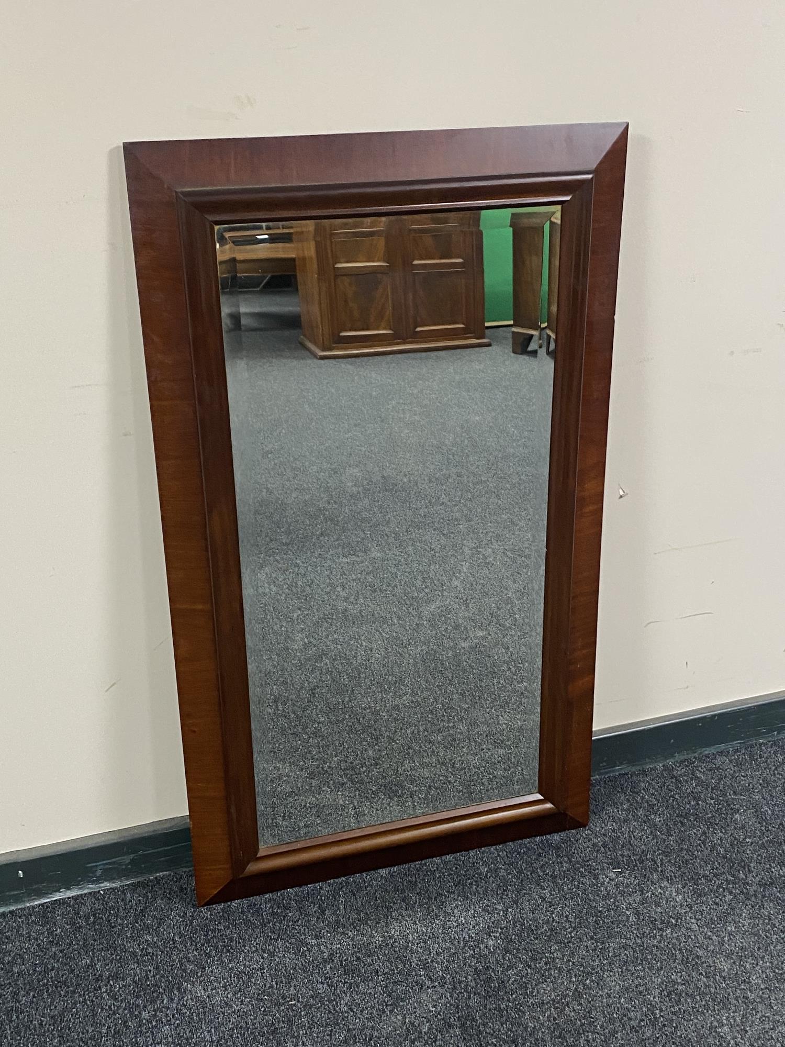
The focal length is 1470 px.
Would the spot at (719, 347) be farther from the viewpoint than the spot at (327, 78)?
yes
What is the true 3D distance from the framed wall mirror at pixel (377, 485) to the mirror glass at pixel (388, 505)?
0.04 meters
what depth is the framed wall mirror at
2.10 meters
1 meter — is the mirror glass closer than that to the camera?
no
